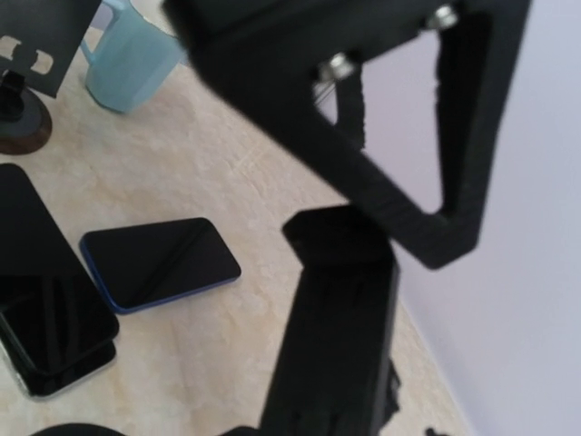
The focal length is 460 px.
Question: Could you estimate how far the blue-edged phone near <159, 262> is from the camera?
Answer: about 36.9 centimeters

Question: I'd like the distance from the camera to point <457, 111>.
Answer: about 9.6 centimeters

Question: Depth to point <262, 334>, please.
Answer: about 41.5 centimeters

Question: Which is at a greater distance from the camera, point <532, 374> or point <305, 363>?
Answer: point <532, 374>

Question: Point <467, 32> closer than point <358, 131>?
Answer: yes

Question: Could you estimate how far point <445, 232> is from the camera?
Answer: about 10.8 centimeters

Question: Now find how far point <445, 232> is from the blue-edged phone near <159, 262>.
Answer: about 29.9 centimeters

